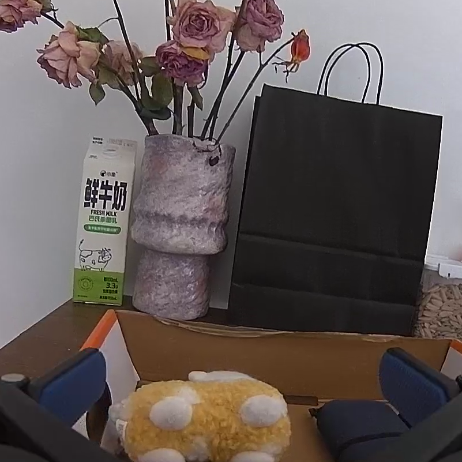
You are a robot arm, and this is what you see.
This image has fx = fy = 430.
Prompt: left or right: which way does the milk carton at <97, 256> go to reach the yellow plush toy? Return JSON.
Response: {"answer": "right"}

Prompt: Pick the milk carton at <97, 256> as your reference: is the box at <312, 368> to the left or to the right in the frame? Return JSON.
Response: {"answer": "right"}

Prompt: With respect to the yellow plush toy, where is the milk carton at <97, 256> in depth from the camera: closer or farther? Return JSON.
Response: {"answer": "farther"}

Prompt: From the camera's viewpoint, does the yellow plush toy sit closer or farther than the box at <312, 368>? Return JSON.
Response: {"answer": "closer"}

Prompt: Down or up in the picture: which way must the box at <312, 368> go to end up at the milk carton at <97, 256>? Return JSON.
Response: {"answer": "up"}

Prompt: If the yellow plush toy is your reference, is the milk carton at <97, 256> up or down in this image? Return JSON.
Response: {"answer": "up"}

